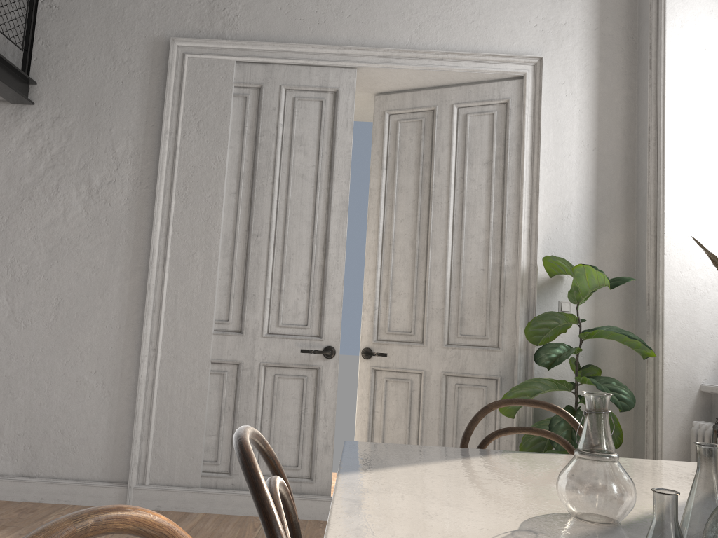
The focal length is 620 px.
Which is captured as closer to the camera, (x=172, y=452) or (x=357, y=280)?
(x=172, y=452)

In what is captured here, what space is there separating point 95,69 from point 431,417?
3.11 meters

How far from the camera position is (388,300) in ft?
13.7

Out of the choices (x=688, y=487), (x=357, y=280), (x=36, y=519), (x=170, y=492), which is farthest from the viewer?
(x=357, y=280)

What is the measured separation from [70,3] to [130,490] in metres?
3.12

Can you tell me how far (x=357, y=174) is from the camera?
43.7m

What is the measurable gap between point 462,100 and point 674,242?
1.60 m

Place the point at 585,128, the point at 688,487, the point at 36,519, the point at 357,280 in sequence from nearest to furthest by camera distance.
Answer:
1. the point at 688,487
2. the point at 36,519
3. the point at 585,128
4. the point at 357,280

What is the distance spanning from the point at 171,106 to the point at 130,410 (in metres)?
1.92

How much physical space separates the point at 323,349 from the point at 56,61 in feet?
8.33

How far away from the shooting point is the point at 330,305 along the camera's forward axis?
12.6ft

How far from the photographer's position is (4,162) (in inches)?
156

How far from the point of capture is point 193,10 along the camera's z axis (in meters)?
4.05

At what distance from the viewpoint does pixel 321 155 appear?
13.0ft

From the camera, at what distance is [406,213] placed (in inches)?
166

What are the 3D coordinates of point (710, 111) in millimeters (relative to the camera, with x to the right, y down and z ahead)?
(2013, -932, 3560)

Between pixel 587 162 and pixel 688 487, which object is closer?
pixel 688 487

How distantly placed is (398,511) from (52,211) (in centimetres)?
357

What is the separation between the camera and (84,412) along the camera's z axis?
3.78 metres

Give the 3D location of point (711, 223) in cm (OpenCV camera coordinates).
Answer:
(198, -28, 349)

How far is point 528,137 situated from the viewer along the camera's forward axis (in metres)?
3.93

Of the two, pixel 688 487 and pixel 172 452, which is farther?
pixel 172 452

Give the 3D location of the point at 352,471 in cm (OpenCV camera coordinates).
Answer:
(-1, 44, 138)
